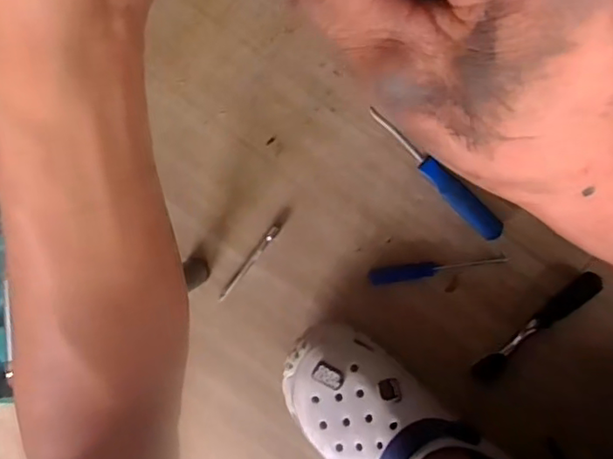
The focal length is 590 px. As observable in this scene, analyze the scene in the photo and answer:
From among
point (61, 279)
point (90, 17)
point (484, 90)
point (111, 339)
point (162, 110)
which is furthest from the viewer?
point (162, 110)

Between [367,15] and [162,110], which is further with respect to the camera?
[162,110]

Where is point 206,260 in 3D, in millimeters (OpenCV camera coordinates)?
(-105, 33, 619)

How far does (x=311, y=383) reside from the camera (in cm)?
55.2

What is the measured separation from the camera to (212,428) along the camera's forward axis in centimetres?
60.7

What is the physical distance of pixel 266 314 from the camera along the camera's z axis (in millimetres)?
604

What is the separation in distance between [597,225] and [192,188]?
48.0 centimetres

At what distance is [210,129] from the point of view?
58.4 centimetres

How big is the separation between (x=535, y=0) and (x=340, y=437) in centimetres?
49.3

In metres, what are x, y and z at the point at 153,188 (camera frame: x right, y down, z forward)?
(-0.063, -0.017, 0.243)

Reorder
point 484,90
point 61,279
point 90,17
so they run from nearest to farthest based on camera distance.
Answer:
point 484,90 → point 90,17 → point 61,279

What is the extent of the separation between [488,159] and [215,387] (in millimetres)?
509

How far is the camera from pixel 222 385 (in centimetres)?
60.8

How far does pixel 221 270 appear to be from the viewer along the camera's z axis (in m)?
0.609

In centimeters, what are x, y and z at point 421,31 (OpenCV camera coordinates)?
(2.7, -4.6, 13.7)

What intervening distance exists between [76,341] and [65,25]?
0.461ft

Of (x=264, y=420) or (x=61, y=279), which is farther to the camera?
(x=264, y=420)

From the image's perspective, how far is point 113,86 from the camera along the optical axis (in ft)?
0.641

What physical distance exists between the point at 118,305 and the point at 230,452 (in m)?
0.409

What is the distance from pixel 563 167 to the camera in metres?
0.150

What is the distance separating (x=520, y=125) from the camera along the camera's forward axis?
139 millimetres

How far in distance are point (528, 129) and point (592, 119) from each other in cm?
1.6

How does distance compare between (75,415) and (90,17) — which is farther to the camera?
(75,415)
